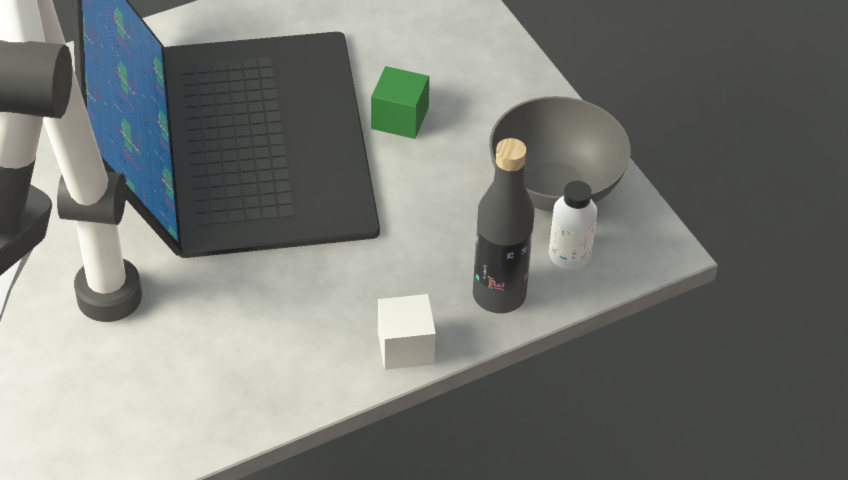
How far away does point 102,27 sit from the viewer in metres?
2.07

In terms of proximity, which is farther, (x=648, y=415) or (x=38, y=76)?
(x=648, y=415)

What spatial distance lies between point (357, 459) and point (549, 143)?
2.251ft

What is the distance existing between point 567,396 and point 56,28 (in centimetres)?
129.9

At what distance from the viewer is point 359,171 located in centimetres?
212.6

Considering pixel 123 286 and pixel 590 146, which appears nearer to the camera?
pixel 123 286

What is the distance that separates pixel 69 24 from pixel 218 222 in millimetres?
1268

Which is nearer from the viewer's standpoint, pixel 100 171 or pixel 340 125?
pixel 100 171

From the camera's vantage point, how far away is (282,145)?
2149 mm

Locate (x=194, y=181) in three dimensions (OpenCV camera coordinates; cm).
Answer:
(-26.5, -6.8, 210.9)

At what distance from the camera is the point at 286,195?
2098mm

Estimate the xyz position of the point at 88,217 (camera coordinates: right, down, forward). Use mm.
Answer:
(-343, -23, 1867)

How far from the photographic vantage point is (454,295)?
6.637ft

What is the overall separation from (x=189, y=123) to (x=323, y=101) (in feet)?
0.54

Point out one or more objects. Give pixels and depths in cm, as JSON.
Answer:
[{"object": "laptop", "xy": [227, 134], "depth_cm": 215.9}, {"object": "block", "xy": [406, 331], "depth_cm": 192.0}]

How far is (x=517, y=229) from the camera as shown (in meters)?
1.90

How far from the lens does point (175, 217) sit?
6.762ft

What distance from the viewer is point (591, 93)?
313.3 cm
